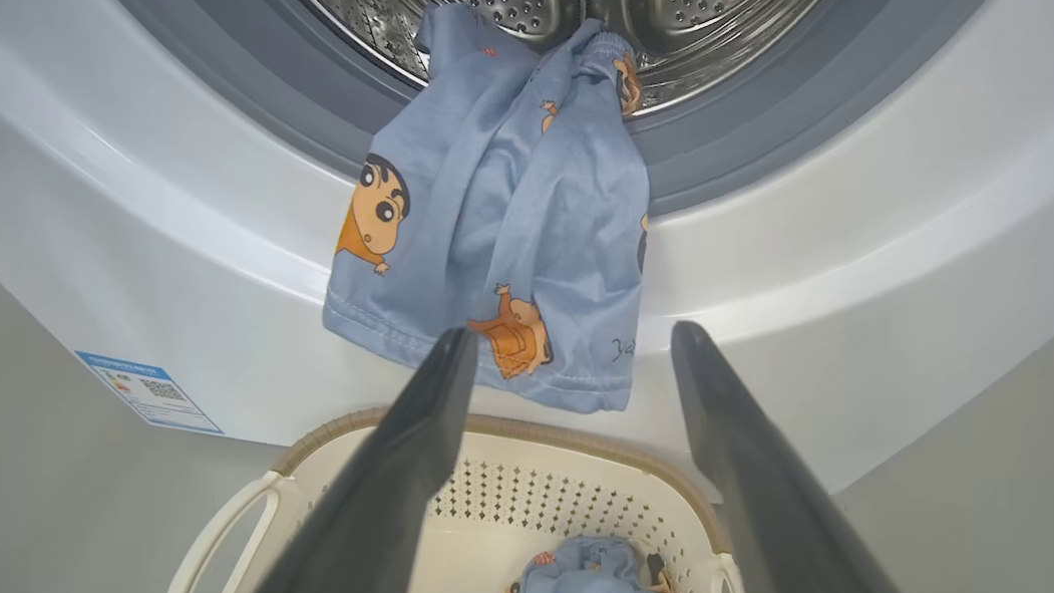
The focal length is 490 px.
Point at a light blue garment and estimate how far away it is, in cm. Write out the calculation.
Location: (500, 198)
Endpoints: (363, 171), (644, 227)
Size in pixels = √((644 - 363)² + (227 - 171)²) = 287 px
Real size ≈ 11.8 cm
Distance from the camera = focal length · real size / size in pixels = 490 · 11.8 / 287 = 20.1 cm
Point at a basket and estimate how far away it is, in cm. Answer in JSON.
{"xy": [545, 486], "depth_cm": 35.9}
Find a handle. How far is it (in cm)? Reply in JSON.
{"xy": [229, 516], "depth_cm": 24.6}
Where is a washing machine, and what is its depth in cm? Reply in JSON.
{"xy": [929, 127], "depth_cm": 18.5}
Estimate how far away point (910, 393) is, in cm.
28.3
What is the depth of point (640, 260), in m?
0.208
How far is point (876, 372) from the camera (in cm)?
26.8
